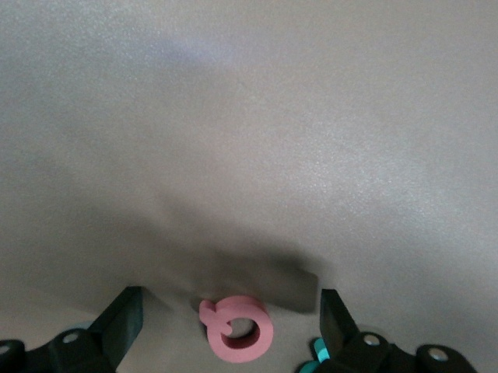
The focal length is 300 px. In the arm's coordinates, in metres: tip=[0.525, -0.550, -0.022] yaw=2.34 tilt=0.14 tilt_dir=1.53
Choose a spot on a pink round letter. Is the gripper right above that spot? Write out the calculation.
Pink round letter: at (236, 327)
Where the gripper would land: (232, 303)
Gap right in the image ≈ 0.001 m
Gap up in the image ≈ -0.004 m
Image right, in the arm's axes = (cos(yaw), sin(yaw)) = (cos(2.34), sin(2.34)) = (-0.696, 0.718)
Image up, in the arm's axes = (-sin(yaw), cos(yaw)) = (-0.718, -0.696)
Move = gap right · image right + gap up · image up = 0.001 · (-0.696, 0.718) + (-0.004) · (-0.718, -0.696) = (0.002, 0.004) m
Goal = tip + move = (0.525, -0.550) + (0.002, 0.004) = (0.527, -0.546) m
Length of the move = √(0.002² + 0.004²) = 0.004 m
Lined up (within 0.02 m)? 0.004 < 0.02, so yes
